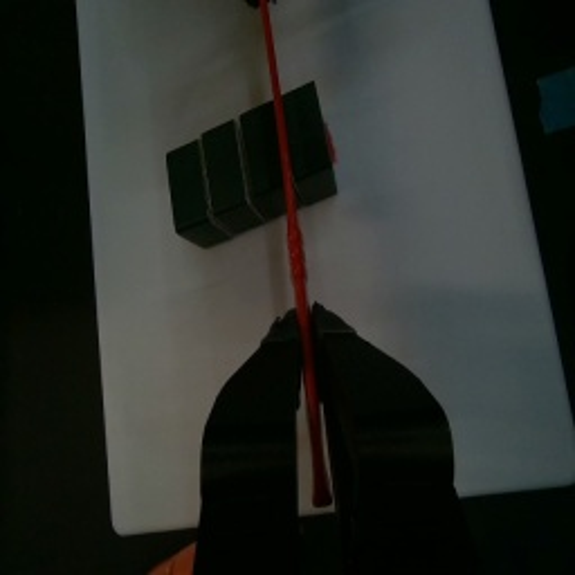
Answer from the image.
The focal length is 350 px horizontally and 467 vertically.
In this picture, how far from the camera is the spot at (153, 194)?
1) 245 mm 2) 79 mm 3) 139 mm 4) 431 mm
1

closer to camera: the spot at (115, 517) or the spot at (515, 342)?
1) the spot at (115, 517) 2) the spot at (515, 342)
2

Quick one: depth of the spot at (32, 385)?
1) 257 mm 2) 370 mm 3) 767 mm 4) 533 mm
1

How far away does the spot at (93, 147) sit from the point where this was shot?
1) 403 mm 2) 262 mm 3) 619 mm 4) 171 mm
2

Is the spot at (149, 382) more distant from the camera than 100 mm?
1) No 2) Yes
2

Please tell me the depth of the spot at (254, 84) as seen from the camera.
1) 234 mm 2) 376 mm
1

